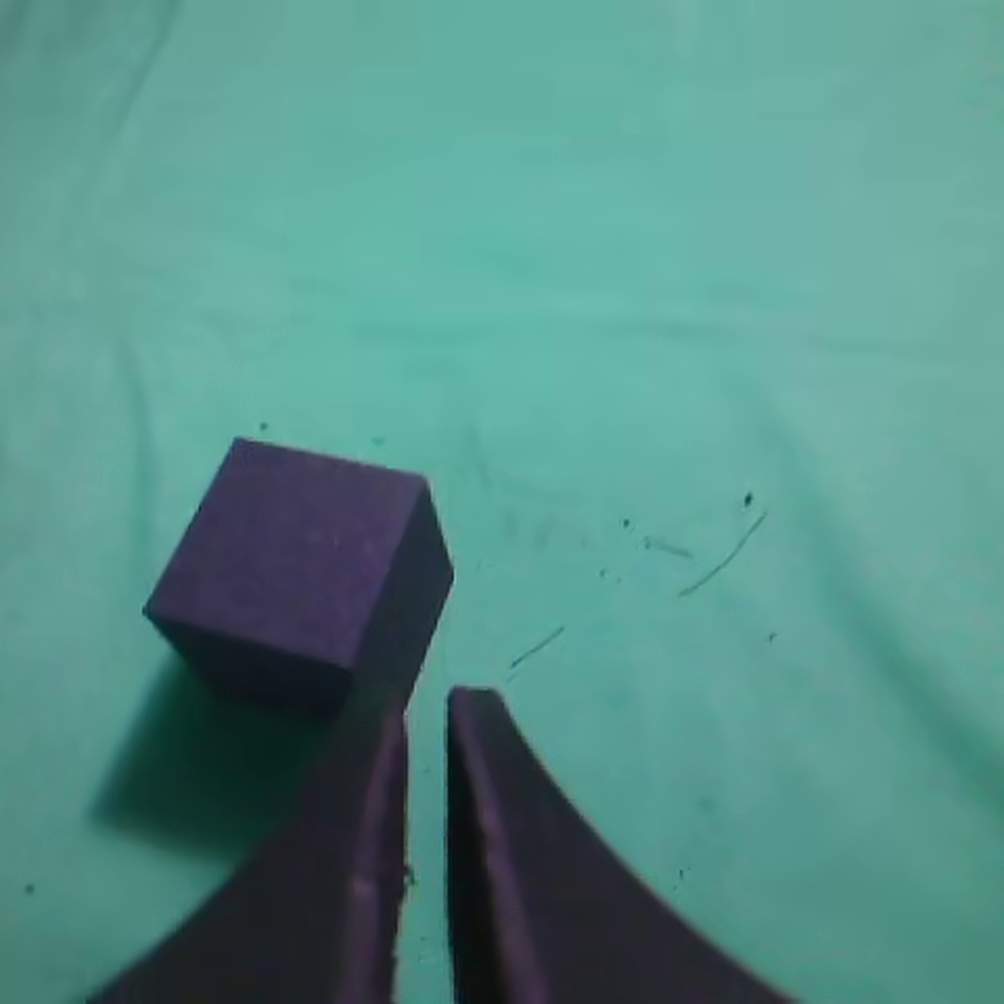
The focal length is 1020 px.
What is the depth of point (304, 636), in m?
0.235
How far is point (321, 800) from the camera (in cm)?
8.9
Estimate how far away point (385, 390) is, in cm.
34.4
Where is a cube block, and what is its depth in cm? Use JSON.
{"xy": [302, 590], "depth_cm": 24.2}
